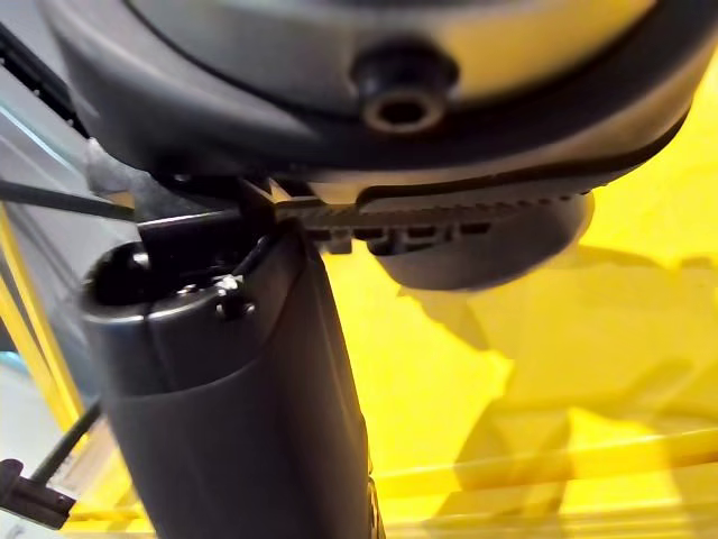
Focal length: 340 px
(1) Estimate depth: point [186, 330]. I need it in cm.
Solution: 4.9 cm
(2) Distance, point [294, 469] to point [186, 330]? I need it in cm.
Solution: 3.4 cm
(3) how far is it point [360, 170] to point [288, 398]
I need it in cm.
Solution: 4.3 cm
